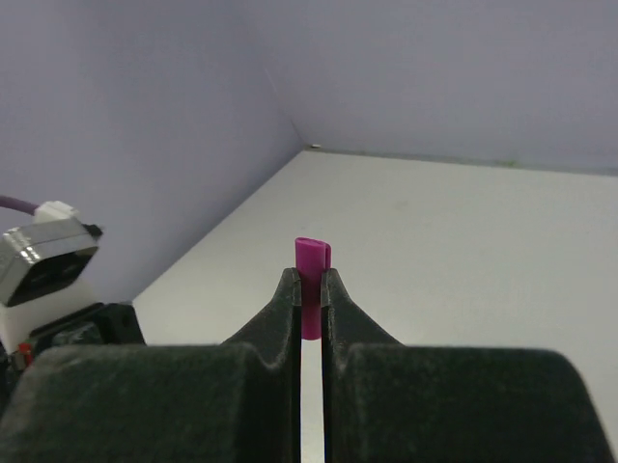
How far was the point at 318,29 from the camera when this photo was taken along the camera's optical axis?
2.203ft

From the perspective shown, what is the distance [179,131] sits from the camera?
757 millimetres

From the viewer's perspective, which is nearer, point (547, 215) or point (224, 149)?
point (547, 215)

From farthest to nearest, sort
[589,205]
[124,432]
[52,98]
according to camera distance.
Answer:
[52,98]
[589,205]
[124,432]

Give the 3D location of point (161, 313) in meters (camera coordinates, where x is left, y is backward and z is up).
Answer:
(0.270, -0.663, -0.136)

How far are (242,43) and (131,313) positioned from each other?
72.0 cm

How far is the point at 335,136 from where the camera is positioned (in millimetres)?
855

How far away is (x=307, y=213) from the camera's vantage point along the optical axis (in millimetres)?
704

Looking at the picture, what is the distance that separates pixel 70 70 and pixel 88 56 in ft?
0.13

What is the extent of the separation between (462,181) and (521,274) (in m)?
0.21

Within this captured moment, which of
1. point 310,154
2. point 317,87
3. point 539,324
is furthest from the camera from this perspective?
point 310,154

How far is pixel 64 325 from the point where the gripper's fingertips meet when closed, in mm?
162

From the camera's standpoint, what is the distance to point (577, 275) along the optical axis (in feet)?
1.28

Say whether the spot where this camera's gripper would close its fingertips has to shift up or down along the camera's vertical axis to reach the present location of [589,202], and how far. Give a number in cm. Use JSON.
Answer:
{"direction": "up", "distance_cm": 5.8}

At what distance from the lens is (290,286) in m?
0.12

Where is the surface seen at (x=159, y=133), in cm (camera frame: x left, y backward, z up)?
(30.3, -73.5, 20.1)

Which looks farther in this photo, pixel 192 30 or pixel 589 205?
pixel 192 30

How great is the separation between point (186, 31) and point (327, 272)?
756mm

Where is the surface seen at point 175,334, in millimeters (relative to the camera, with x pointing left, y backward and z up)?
(224, -603, -156)

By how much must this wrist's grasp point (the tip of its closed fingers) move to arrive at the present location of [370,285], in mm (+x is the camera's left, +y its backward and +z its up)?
(-74, -354, -50)

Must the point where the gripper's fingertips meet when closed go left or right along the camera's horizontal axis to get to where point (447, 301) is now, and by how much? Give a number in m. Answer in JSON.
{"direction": "right", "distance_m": 0.153}

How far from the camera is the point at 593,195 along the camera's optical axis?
458mm

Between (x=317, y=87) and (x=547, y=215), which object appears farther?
(x=317, y=87)

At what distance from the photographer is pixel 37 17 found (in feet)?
1.90

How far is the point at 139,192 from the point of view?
73.5 centimetres

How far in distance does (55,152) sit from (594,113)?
805 mm

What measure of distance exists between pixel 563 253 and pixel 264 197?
1.881 feet
